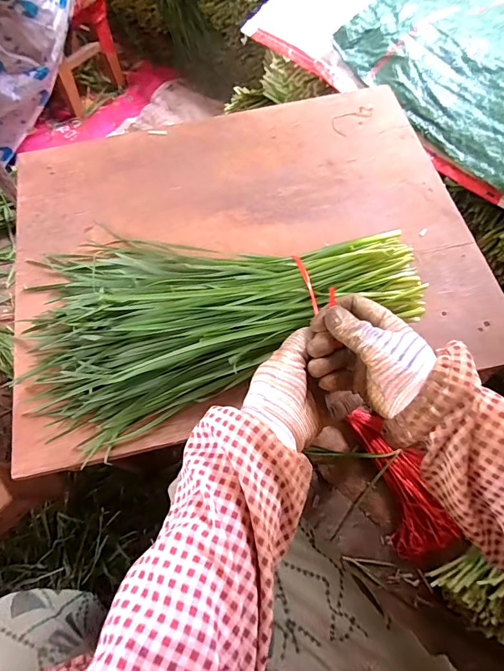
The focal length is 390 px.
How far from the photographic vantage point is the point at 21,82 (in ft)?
3.15

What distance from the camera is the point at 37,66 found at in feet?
3.15

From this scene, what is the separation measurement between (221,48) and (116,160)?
2.583 feet

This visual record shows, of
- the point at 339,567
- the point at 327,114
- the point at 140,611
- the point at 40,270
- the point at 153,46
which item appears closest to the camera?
the point at 140,611

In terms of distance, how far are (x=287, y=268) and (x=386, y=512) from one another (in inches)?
23.26

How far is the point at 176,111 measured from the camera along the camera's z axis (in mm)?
1192

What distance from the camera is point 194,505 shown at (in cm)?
27.6

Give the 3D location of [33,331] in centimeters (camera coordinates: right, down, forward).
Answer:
(-26.3, -0.4, 46.6)

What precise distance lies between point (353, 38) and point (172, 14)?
735 millimetres

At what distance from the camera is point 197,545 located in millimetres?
252

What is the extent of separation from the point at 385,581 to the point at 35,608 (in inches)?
23.25

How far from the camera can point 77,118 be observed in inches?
48.42

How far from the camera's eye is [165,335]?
0.41 meters

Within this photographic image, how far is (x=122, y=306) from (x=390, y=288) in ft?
0.94

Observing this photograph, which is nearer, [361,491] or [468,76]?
[468,76]

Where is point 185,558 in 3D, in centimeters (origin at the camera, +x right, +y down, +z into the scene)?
(-4.3, 14.3, 24.7)

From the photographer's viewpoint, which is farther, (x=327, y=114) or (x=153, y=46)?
(x=153, y=46)

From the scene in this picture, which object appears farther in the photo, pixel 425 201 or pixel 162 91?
pixel 162 91

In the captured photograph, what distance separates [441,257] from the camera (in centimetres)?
49.6

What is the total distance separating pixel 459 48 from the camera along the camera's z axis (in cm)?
65.4

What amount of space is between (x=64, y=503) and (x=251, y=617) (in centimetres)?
53.6

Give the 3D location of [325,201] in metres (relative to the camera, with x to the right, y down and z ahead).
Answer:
(0.101, -0.185, 0.536)

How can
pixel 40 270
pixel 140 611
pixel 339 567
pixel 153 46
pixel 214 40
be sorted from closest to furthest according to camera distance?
pixel 140 611
pixel 339 567
pixel 40 270
pixel 214 40
pixel 153 46
